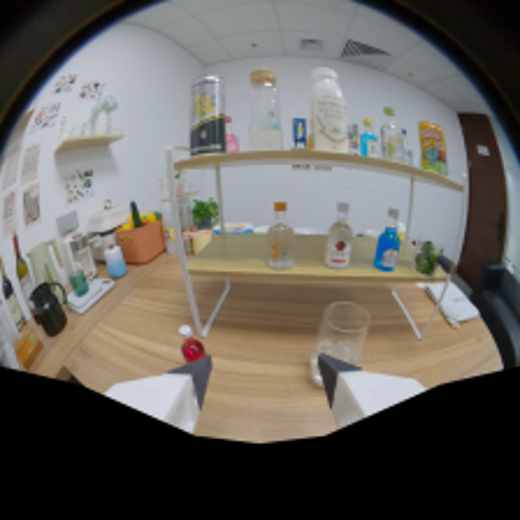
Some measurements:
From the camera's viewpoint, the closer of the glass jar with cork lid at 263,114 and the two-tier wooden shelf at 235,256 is the glass jar with cork lid.
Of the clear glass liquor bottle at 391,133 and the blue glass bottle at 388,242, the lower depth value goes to the clear glass liquor bottle.
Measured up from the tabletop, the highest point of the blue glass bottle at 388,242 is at 10 in.
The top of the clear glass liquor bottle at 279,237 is 9 in above the tabletop.
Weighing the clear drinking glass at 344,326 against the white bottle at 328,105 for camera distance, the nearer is the white bottle.
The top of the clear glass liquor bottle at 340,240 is 9 in above the tabletop.
